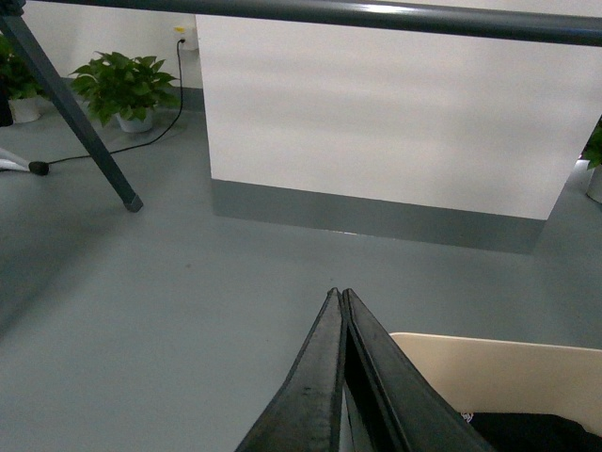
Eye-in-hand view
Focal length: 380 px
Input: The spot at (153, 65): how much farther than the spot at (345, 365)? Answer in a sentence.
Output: That's about 1434 mm.
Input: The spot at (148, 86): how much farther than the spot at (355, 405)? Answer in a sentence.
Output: That's about 1373 mm.
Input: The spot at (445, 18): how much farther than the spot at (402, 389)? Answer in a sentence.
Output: That's about 310 mm.
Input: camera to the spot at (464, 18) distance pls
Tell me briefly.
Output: Approximately 375 mm.
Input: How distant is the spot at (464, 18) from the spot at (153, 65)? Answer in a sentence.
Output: They're about 1446 mm apart.
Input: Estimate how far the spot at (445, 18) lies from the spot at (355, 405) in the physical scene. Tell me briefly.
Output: Roughly 411 mm in a straight line.
